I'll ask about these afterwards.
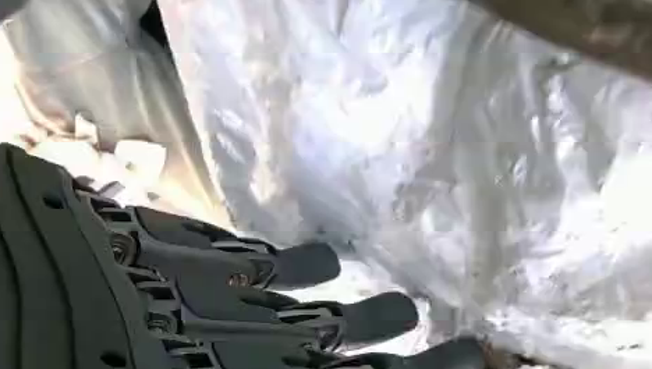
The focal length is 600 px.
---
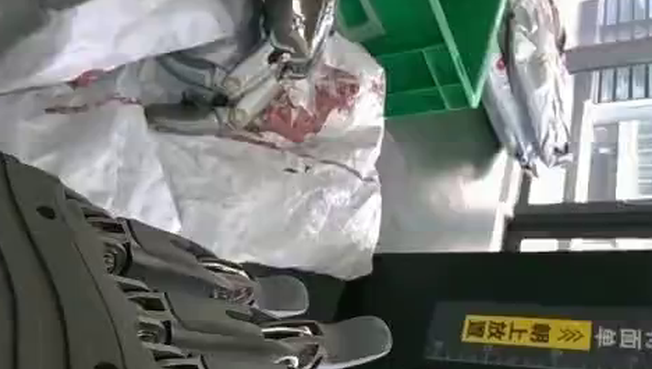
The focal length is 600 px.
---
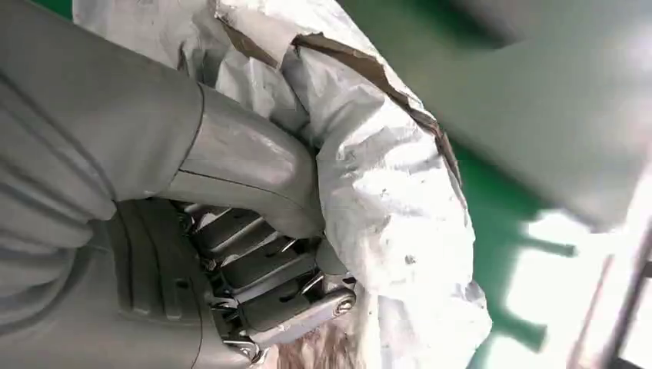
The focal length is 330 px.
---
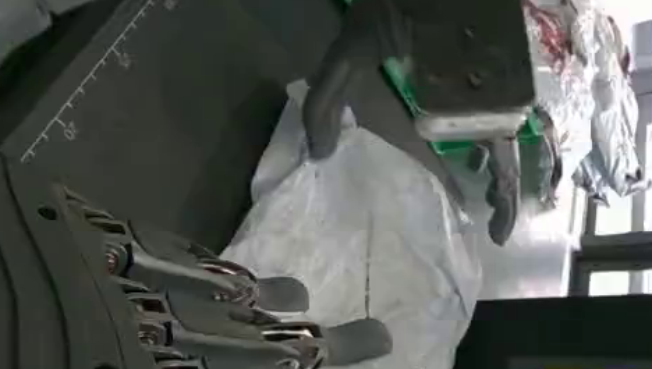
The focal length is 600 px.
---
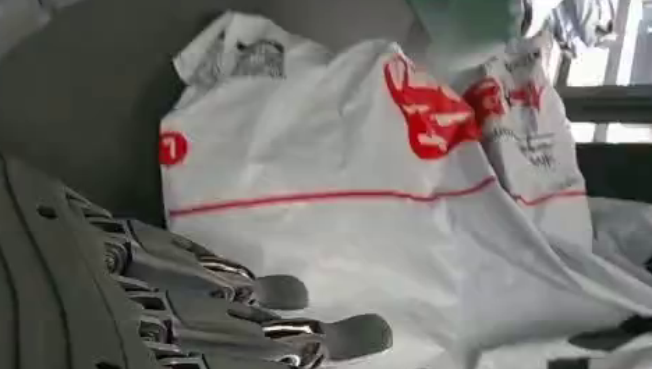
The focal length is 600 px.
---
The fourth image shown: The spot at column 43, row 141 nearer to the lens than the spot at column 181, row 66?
yes
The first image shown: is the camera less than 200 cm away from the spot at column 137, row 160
yes
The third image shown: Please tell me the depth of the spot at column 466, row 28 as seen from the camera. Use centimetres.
29.4
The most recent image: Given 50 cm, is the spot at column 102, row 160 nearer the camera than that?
yes
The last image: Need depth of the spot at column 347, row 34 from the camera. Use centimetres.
46.8
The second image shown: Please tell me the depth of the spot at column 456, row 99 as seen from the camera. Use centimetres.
57.8
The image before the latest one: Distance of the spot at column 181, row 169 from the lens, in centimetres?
31.0
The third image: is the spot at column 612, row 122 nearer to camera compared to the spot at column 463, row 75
no
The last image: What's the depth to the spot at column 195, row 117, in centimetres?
31.8
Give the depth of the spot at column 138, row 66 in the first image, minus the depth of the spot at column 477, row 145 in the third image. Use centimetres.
48.0
